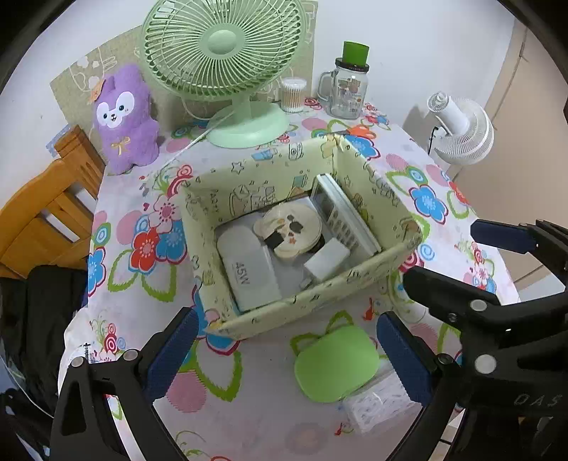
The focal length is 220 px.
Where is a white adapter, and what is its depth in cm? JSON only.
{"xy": [325, 262], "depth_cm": 22.0}
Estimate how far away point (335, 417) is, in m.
0.186
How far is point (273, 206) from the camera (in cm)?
30.0
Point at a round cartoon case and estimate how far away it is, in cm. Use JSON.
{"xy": [289, 228], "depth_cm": 26.4}
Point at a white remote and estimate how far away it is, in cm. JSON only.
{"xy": [340, 212], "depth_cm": 24.4}
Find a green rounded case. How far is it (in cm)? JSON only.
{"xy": [336, 363], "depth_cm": 21.0}
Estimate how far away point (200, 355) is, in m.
0.216
